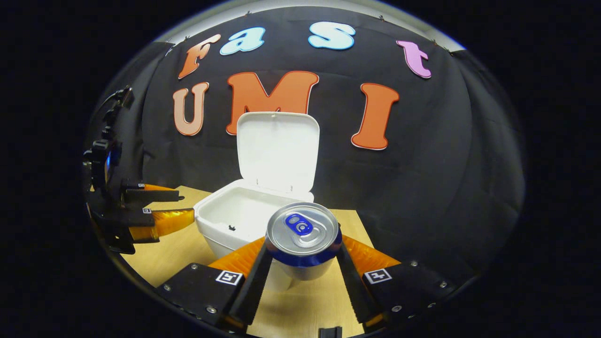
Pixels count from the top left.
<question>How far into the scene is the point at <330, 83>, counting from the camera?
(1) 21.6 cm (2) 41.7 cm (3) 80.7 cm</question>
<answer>(2)</answer>
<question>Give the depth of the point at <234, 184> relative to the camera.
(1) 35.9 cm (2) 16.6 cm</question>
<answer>(1)</answer>
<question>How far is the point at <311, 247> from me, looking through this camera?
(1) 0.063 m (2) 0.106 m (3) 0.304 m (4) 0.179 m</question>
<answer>(2)</answer>
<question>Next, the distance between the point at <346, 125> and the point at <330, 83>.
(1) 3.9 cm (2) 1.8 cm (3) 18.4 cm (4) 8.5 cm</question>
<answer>(3)</answer>
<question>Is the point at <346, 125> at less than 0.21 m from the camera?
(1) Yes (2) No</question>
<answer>(2)</answer>
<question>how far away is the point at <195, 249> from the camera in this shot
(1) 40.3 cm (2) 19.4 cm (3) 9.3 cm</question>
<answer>(1)</answer>
